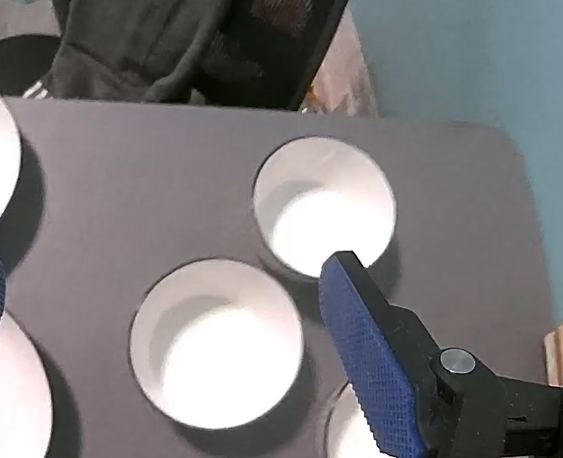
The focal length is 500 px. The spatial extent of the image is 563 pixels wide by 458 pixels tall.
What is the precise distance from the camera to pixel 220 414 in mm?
307

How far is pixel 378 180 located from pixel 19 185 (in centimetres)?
26.3

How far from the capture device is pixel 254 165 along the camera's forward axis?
0.397m

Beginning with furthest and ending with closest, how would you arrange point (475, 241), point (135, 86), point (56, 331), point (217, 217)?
point (135, 86) → point (475, 241) → point (217, 217) → point (56, 331)

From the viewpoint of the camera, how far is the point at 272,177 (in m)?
0.359

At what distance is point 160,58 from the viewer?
1.739 ft

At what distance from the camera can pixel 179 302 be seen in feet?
1.049

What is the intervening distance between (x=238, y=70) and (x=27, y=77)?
29.1 centimetres

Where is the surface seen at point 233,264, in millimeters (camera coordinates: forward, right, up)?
(312, -29, -22)

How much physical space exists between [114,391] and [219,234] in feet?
0.443

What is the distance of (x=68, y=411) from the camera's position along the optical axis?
29.8 cm

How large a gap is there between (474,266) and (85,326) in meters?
0.320

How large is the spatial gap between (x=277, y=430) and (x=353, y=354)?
0.260 meters

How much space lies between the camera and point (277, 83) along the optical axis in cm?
47.7

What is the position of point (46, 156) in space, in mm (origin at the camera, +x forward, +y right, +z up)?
(349, -175, 52)

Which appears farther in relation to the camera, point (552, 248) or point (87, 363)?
point (552, 248)

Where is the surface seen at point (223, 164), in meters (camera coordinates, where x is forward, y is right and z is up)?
(0.389, -0.045, 0.050)

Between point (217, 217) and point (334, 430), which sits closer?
point (334, 430)

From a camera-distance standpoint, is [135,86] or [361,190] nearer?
[361,190]

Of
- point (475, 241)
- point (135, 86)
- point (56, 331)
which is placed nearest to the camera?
point (56, 331)

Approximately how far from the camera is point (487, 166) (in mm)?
469

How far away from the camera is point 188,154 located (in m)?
0.384

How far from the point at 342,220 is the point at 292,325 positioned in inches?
4.26
